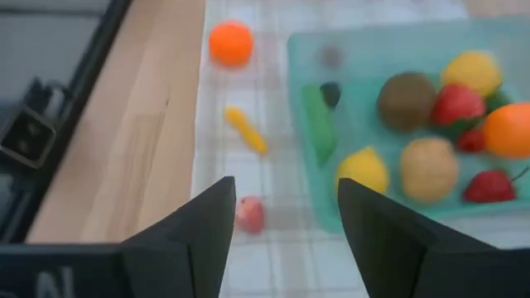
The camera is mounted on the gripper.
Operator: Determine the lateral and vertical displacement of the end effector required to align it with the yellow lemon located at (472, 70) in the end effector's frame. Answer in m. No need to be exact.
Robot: right by 0.20; up by 0.03
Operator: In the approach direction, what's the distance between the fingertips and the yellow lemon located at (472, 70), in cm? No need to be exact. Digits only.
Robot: 18
